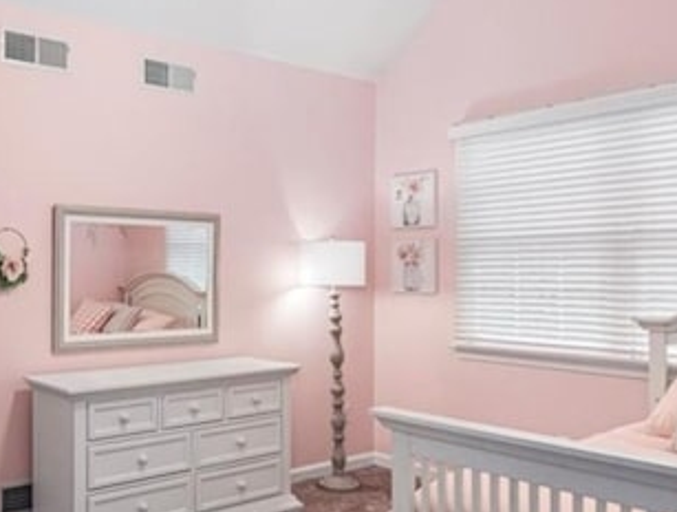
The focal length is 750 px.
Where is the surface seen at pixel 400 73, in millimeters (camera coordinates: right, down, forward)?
(360, -1152, 4958)

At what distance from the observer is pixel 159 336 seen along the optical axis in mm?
3879

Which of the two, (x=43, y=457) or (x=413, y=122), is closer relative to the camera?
(x=43, y=457)

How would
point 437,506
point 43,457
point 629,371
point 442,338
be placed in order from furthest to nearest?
point 442,338, point 629,371, point 43,457, point 437,506

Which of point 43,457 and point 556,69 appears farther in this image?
point 556,69

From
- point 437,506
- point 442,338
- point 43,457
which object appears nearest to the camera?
point 437,506

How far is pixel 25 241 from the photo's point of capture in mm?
3314

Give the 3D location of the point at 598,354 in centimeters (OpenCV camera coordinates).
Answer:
(127, 50, 407)

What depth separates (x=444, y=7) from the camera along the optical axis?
4.71 meters

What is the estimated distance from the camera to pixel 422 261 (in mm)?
4810

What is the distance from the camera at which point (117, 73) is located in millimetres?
3691

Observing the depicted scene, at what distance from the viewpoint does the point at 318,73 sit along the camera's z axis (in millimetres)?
4731

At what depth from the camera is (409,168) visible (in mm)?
4908

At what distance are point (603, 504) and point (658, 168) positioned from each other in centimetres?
234

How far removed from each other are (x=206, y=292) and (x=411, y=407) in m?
1.58

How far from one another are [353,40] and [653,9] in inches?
62.2

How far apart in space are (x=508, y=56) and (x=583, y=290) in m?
1.35

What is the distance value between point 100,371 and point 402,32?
2.79 meters

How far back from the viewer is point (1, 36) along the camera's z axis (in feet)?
10.6

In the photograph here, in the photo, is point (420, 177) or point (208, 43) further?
point (420, 177)

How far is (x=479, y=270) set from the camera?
455 centimetres

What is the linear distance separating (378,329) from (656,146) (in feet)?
6.38

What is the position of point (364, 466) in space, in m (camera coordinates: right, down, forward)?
(0.15, 1.36, 4.94)
